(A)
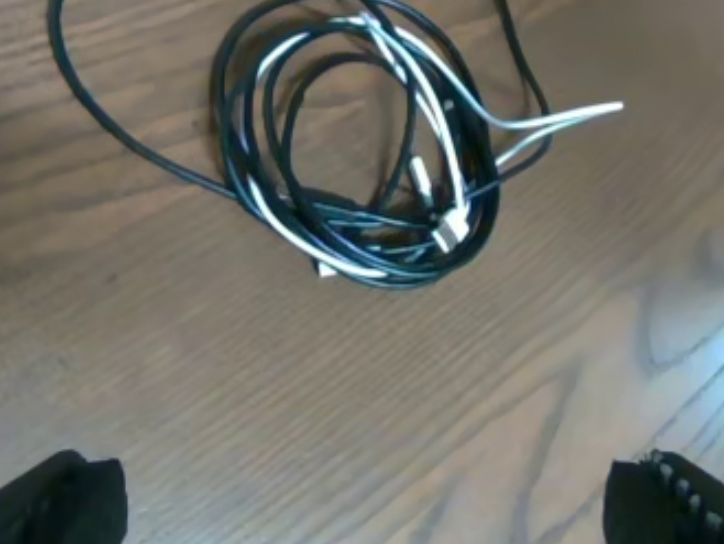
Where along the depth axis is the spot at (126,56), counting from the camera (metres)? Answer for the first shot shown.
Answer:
0.319 metres
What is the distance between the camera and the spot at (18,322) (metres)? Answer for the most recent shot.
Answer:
0.272 metres
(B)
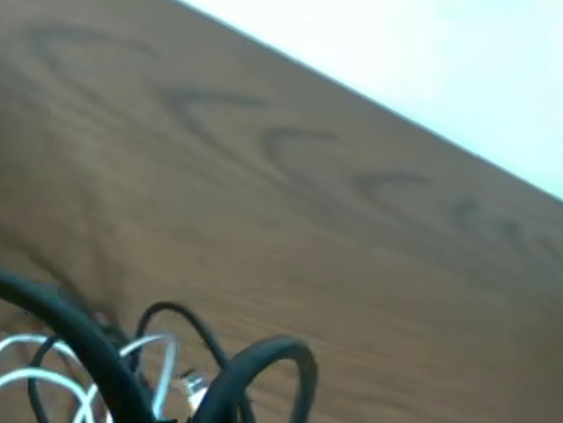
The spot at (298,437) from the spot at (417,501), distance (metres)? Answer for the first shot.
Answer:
0.065 metres
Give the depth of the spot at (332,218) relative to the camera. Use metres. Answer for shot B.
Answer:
0.527 metres
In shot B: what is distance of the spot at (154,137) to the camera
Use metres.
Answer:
0.435 metres
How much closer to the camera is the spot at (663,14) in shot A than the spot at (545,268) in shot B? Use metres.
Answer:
0.201 metres
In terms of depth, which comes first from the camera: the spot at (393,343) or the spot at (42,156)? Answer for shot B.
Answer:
the spot at (42,156)
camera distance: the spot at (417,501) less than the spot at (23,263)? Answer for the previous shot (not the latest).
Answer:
no
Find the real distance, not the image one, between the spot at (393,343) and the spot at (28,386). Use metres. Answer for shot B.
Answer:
0.308 metres
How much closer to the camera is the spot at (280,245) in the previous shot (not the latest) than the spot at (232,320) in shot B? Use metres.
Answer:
0.092 metres
